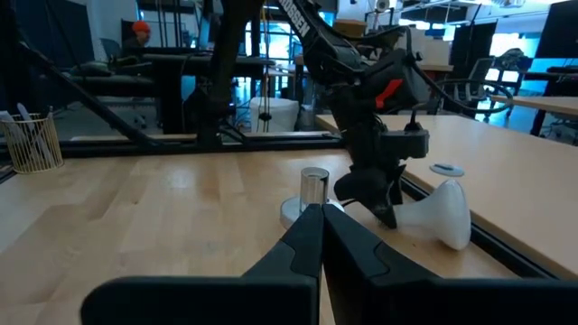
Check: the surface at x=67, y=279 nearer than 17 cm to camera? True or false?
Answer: False.
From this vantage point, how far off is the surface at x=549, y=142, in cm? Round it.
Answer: That's 100 cm.
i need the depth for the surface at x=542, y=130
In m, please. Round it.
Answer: 2.48 m.
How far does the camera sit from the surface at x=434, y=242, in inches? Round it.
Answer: It's roughly 16 in from the lens.
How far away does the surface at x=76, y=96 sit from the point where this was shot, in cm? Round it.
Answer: Its depth is about 62 cm.
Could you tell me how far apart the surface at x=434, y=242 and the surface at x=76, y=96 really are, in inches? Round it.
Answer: Around 29 in, point to point.
